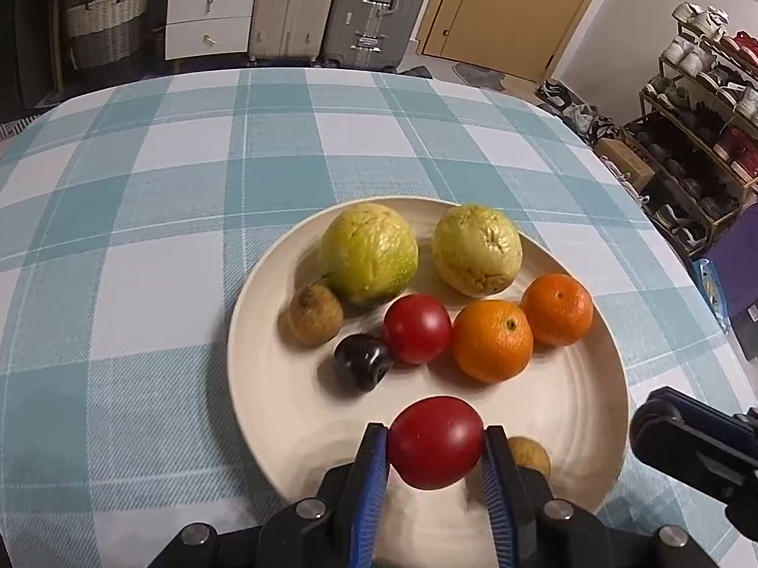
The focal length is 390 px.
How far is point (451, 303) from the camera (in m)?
0.213
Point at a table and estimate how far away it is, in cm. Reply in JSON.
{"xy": [130, 256], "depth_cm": 16.6}
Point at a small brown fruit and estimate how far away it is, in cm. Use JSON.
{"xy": [312, 314], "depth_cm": 15.8}
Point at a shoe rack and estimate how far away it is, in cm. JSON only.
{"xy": [723, 131], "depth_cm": 105.6}
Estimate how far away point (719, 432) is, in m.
0.125
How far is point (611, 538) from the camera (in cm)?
7.3
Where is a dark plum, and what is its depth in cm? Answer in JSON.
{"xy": [361, 361], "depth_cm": 15.7}
